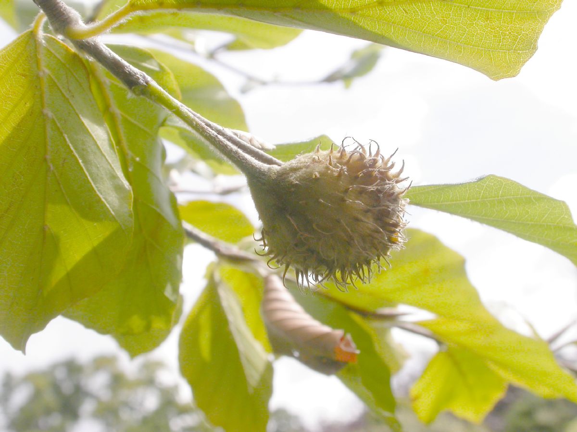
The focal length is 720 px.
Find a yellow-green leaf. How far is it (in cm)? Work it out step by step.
Position in the image: (153, 218)
Endpoints: (139, 50), (139, 352)
Size in pixels = 352 - 50 = 302 px
Real size ~ 5.6 cm
Distance = focal length * real size / size in pixels = 720 * 5.6 / 302 = 13.4 cm
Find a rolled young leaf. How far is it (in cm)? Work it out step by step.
Position in the image: (303, 332)
Endpoints: (263, 296), (343, 365)
Size in pixels = sqrt((343 - 263)**2 + (365 - 296)**2) = 106 px
Real size ~ 2.0 cm
Distance = focal length * real size / size in pixels = 720 * 2.0 / 106 = 13.6 cm
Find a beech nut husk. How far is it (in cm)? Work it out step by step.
Position in the image: (332, 215)
Endpoints: (262, 230), (406, 199)
Size in pixels = sqrt((406 - 262)**2 + (230 - 199)**2) = 147 px
Real size ~ 2.3 cm
Distance = focal length * real size / size in pixels = 720 * 2.3 / 147 = 11.3 cm
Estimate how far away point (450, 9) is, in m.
0.10
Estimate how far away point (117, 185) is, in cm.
11.6
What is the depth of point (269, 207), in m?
0.11
